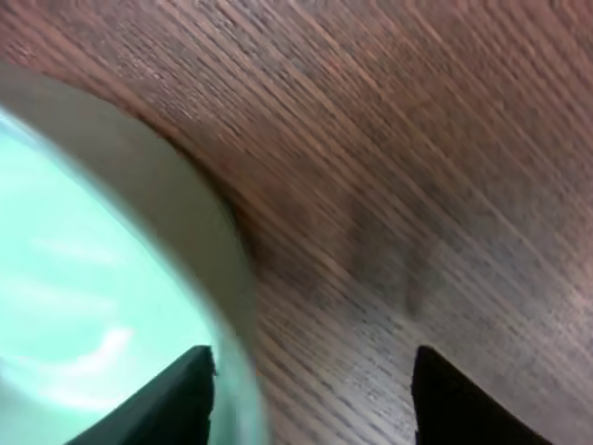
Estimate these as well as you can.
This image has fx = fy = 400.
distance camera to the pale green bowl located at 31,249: 0.102 m
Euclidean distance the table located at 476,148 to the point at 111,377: 0.114 m
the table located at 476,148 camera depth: 0.084 m
